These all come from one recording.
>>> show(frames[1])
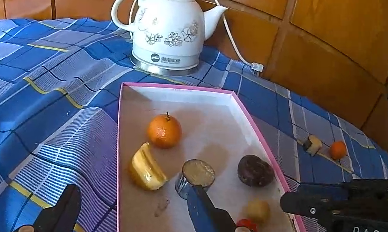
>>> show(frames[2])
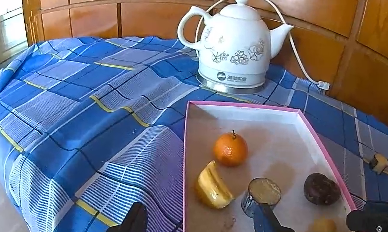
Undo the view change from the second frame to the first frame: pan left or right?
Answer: Left.
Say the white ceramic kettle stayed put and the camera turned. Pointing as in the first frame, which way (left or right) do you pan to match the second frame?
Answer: Left.
